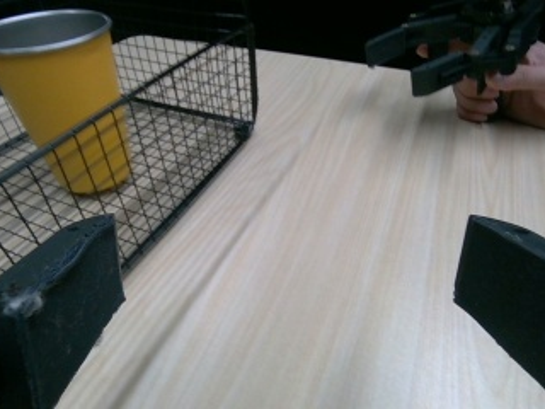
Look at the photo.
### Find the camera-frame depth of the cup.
around 21.9 cm

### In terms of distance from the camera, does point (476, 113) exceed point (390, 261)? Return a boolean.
true

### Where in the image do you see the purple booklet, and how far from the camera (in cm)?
not in this picture

